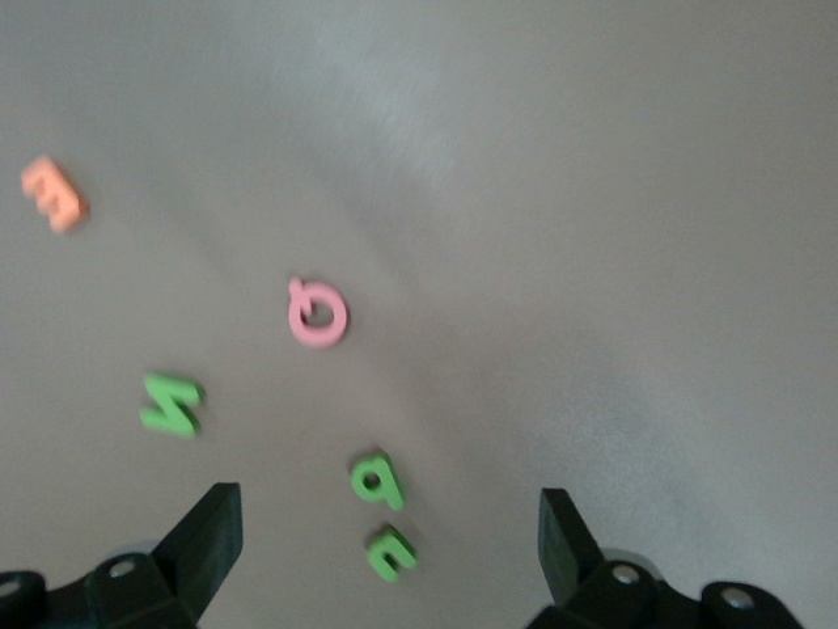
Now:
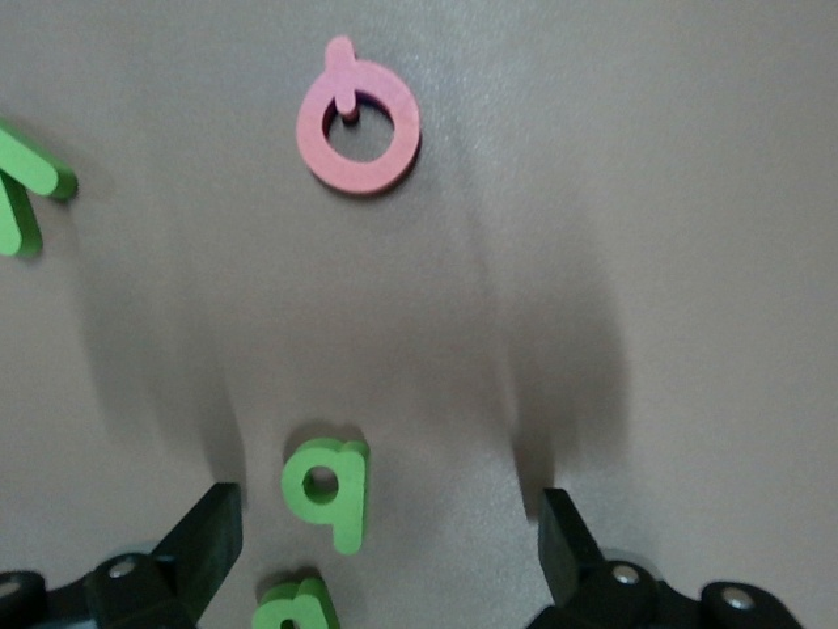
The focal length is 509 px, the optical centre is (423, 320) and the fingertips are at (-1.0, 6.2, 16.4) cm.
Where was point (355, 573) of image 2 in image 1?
[410, 520]
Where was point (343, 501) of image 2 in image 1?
[385, 485]
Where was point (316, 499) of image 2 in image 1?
[371, 488]
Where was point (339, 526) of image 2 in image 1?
[389, 498]
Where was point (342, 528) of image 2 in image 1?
[391, 499]
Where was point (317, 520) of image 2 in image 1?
[376, 498]
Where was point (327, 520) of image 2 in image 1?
[382, 497]
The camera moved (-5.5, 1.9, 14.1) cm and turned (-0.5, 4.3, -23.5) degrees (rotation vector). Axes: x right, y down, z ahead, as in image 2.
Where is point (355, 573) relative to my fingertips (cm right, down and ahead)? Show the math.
In image 1: (410, 520)
Lens distortion: small
Corrected for the turn = (410, 520) rotated by (0.5, -4.3, 23.5) degrees = (294, 487)
Shift in y = 487 - 573 = -86 px
Pixels from centre = 487 - 320 = 167 px
Depth = (focal length * move down - pixels from centre * move ahead) / shift = (509 * 1.9 - 167 * 14.1) / (-86) = (967.1 - 2354.7) / (-86) = -1387.6 / (-86) = 16.1 cm
Right of the camera = (x - centre x) * depth / focal length = (355 - 423) * 16.1 / 509 = -2.2 cm
Down from the camera = (y - centre y) * depth / focal length = (573 - 320) * 16.1 / 509 = 8.0 cm
Offset = (right, down, depth) - fingertips = (-2.2, 8.0, 16.1) - (-1.0, 6.2, 16.4) = (-1.2, 1.8, -0.3) cm
Would closing now pinch that exact spot? maybe
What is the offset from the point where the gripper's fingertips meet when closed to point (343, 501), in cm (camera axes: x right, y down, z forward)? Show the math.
In image 1: (385, 485)
Lens distortion: small
Corrected for the turn = (385, 485) rotated by (0.5, -4.3, 23.5) degrees = (285, 445)
Shift in x = 285 - 343 = -58 px
Pixels from centre = 285 - 423 = -138 px
Depth = (focal length * move right - pixels from centre * move ahead) / shift = (509 * (-5.5) - (-138) * 14.1) / (-58) = (-2799.5 - (-1945.8)) / (-58) = -853.7 / (-58) = 14.7 cm
Right of the camera = (x - centre x) * depth / focal length = (343 - 423) * 14.7 / 509 = -2.3 cm
Down from the camera = (y - centre y) * depth / focal length = (501 - 320) * 14.7 / 509 = 5.2 cm
Offset = (right, down, depth) - fingertips = (-2.3, 5.2, 14.7) - (-1.0, 6.2, 16.4) = (-1.3, -1.0, -1.7) cm
Would closing now pinch that exact spot? maybe
